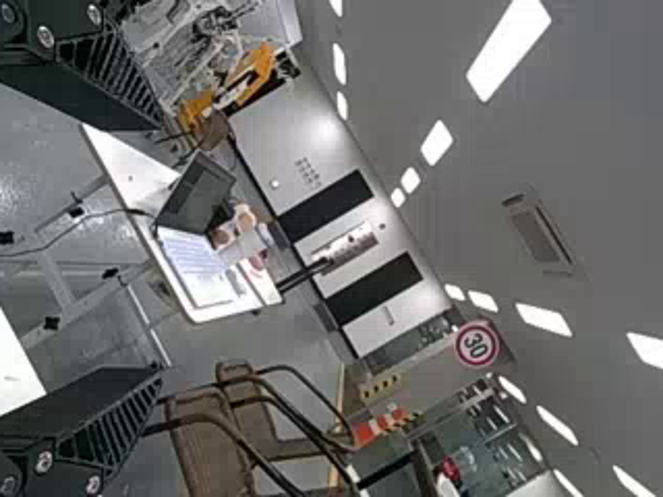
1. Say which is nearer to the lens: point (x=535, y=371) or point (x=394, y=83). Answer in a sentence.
Looking at point (x=535, y=371) and point (x=394, y=83), what sits nearer the lens is point (x=394, y=83).
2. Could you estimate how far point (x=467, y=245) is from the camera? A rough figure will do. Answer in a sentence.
The estimated depth of point (x=467, y=245) from the camera is 6.6 metres.
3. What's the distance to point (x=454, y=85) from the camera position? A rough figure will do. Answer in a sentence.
The distance from the camera to point (x=454, y=85) comes out to 4.2 metres.
